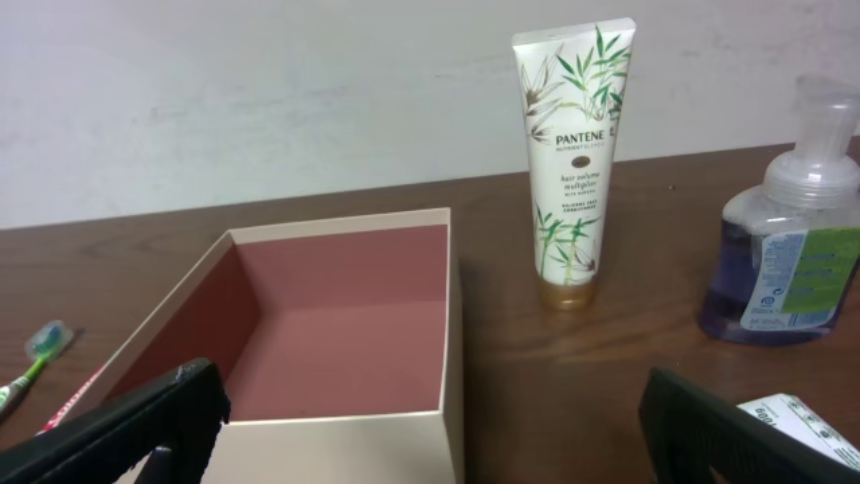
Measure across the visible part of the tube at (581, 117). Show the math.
Actual size ≈ 17.5 cm
Edges: (572, 27), (598, 267)
Size in pixels = √((598 − 572)² + (267 − 27)²) = 241 px
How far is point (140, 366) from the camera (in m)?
0.25
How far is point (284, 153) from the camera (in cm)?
60.9
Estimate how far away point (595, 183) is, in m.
0.30
